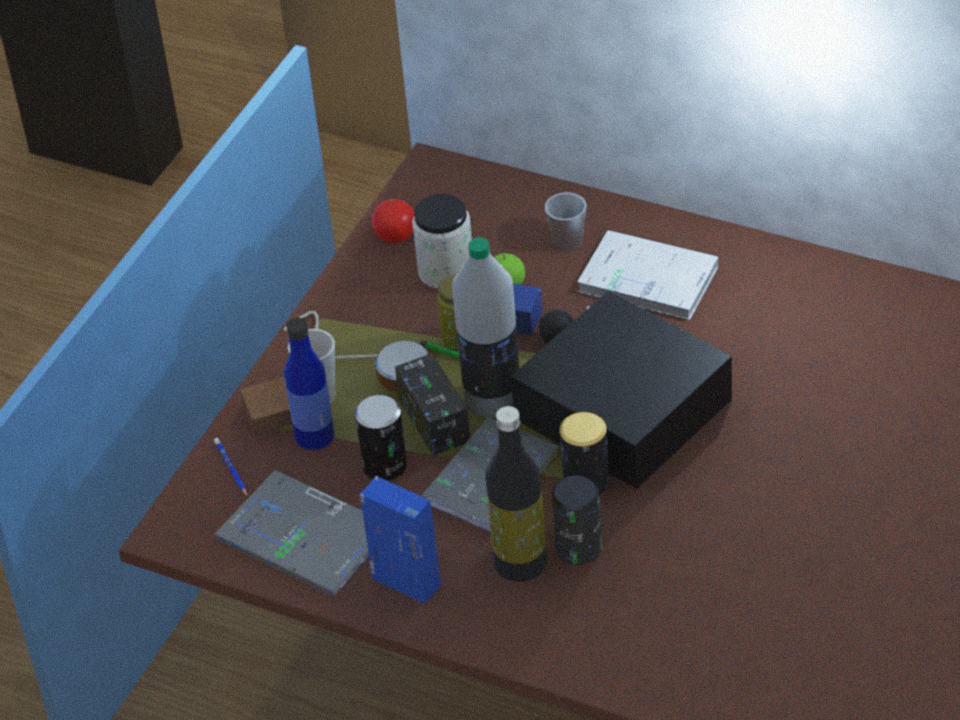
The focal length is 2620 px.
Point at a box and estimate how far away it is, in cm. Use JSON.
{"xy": [267, 405], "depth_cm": 393.5}
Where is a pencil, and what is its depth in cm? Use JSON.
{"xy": [440, 349], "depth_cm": 403.0}
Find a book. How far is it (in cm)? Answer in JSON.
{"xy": [299, 532], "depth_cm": 377.9}
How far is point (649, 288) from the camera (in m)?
4.078
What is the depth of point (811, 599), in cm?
364.2
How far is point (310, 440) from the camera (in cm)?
389.5
